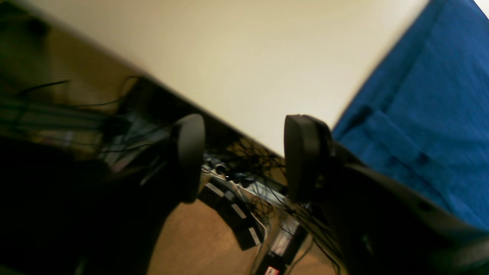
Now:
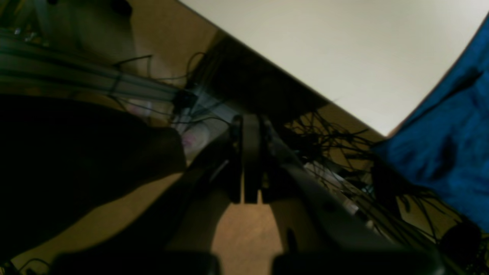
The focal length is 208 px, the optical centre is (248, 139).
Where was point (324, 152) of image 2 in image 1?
[266, 172]
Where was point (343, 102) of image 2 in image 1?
[264, 140]
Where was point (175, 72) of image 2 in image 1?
[103, 96]
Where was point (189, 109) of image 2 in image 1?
[122, 136]
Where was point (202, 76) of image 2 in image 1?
[136, 101]
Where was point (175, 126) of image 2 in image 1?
[105, 155]
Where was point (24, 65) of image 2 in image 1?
out of view
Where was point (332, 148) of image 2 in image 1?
[272, 168]
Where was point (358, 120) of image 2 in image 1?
[279, 155]
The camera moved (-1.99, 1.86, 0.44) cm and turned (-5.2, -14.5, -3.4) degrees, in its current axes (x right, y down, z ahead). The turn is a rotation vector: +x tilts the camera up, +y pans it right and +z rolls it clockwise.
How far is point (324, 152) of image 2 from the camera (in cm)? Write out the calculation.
Match in image 1: (266, 172)
Lens distortion: small
Without the rotation = (266, 172) rotated by (5.2, 14.5, 3.4) degrees = (319, 157)
Disparity in x = 319 - 324 = -5 px, too small to triangulate
Depth ≈ 91.1 cm
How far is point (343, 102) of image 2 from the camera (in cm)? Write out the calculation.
Match in image 1: (264, 140)
Lens distortion: small
Without the rotation = (264, 140) rotated by (5.2, 14.5, 3.4) degrees = (320, 123)
Disparity in x = 320 - 343 = -23 px
Pixels from centre = 320 - 248 = 72 px
Depth = (focal length * move right - pixels from centre * move ahead) / disparity = (208 * (-1.99) - 72 * 0.44) / (-23) = (-413.92 - 31.68) / (-23) = -445.6 / (-23) = 19.4 cm
